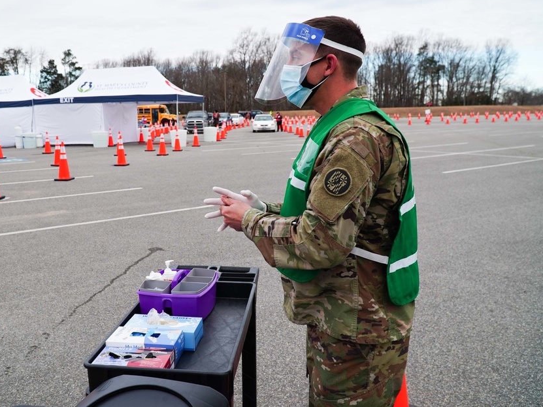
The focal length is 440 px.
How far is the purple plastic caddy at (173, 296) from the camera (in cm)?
201.8
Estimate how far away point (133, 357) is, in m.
1.63
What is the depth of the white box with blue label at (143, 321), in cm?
183.7
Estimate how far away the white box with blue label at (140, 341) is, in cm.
171.1
